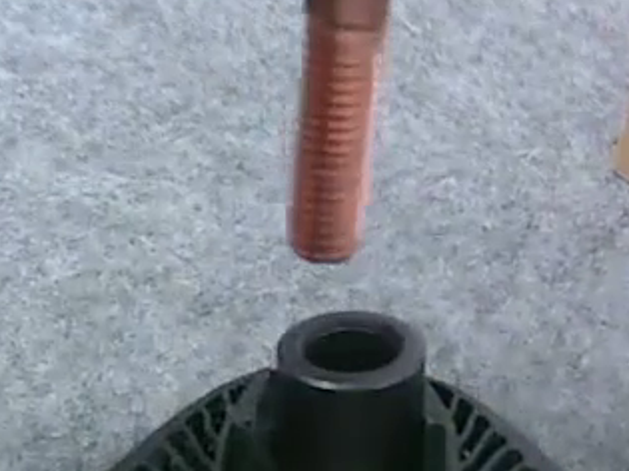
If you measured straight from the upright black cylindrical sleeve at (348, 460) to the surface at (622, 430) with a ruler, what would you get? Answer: 18.0 cm
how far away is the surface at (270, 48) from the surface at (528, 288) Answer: 15.7 cm
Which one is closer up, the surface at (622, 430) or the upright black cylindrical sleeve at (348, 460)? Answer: the upright black cylindrical sleeve at (348, 460)
